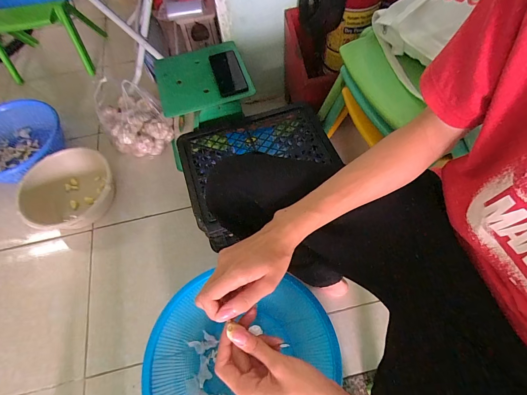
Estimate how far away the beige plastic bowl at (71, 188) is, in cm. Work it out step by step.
Edges: (17, 191), (114, 191)
Physical span ≈ 30.3 cm
Span in pixels = 114 − 17 = 97 px
Focal length ≈ 290 px
Distance from the camera = focal length × physical span ÷ span in pixels = 290 × 30.3 ÷ 97 = 90.6 cm
